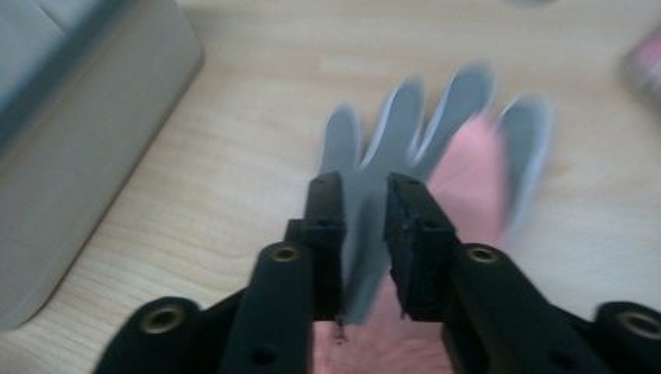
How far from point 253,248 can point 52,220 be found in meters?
0.12

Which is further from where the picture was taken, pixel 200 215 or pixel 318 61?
pixel 318 61

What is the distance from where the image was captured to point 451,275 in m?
0.07

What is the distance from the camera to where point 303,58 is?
10.40 inches

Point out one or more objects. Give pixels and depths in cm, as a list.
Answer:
- grey bin [77,117]: 19.4 cm

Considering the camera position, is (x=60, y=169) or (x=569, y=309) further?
(x=60, y=169)

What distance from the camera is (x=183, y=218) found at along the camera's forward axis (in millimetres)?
214

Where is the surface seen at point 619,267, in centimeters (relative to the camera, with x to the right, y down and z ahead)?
(13.1, 3.7, 15.2)

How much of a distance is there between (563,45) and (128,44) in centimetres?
27.9

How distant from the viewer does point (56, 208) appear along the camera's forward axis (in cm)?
19.5

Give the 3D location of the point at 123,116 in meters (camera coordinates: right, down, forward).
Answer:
(-0.137, -0.047, 0.223)

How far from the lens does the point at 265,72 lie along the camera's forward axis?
0.27 metres

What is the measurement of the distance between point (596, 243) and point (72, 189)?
28.4cm

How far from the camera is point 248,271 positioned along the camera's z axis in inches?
7.40

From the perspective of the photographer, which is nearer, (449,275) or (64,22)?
(449,275)

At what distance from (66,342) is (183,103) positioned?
0.17 meters

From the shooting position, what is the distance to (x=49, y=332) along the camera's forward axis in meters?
0.20

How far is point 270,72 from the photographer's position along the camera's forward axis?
26.4 centimetres
